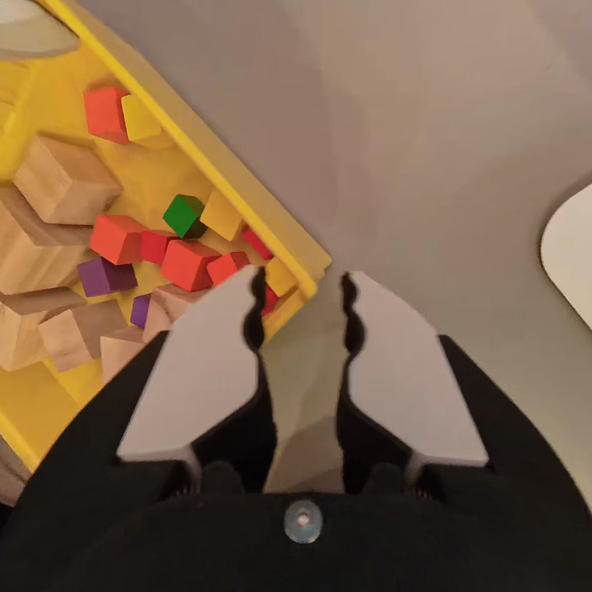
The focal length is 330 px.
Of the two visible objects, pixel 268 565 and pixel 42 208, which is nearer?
pixel 268 565

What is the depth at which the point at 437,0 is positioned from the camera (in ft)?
0.541

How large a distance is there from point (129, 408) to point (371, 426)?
52mm

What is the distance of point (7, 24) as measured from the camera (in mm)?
134

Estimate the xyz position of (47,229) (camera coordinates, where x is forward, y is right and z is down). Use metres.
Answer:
(0.220, -0.165, -0.045)

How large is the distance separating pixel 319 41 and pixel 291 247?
13.2 centimetres

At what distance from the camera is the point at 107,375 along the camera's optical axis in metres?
0.229

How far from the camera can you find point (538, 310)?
175 mm

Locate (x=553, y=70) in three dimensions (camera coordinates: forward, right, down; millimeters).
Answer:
(155, 125, -109)

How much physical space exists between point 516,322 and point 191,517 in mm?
192

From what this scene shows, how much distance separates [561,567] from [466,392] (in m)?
0.032

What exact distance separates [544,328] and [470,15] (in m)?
0.167

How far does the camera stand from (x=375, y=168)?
18.9 cm

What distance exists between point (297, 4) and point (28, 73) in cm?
15.9

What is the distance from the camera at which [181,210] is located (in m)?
0.207

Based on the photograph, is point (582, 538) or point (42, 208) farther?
point (42, 208)

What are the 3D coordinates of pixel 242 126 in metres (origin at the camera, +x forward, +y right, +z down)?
(0.209, -0.034, -0.108)

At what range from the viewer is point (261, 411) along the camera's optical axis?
73 mm

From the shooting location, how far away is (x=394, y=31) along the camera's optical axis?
173 mm

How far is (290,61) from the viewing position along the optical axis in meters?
0.193

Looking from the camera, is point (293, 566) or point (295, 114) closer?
point (293, 566)
